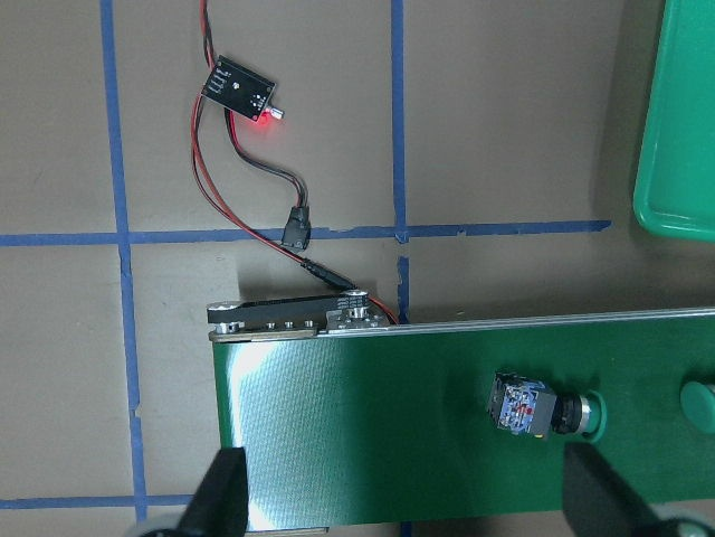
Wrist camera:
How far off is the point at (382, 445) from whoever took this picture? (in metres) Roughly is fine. about 0.40 metres
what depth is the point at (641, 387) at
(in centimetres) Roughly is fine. about 40 centimetres
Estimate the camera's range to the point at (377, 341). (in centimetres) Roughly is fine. about 39 centimetres
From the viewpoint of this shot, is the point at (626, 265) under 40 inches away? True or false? true
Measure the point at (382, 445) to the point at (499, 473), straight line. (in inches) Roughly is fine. about 4 inches
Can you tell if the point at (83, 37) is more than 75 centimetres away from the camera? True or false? false
